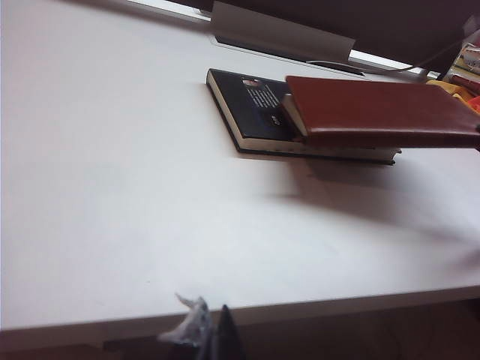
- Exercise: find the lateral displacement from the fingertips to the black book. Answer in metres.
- Right: 0.007m
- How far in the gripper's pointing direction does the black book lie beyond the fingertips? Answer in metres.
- 0.372m
